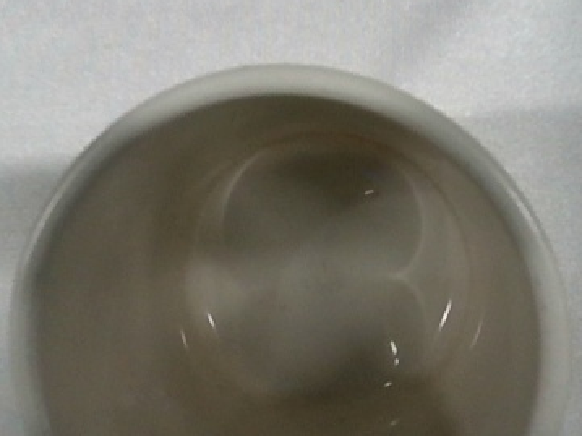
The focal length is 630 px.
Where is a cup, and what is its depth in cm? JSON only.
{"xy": [291, 354], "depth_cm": 18.4}
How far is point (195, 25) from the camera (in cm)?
18.7
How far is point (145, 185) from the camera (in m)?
0.138
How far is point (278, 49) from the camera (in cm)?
18.5
